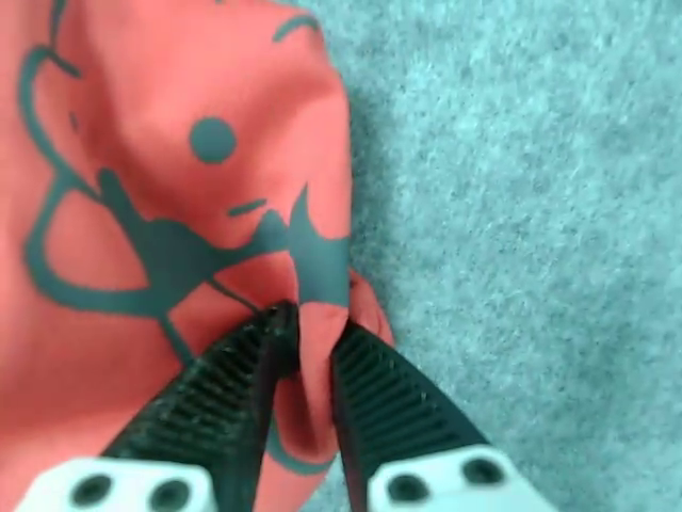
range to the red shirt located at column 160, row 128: 11cm
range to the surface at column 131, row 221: 12cm
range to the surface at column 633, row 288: 13cm
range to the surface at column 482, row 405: 14cm
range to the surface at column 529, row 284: 13cm
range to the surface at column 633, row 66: 11cm
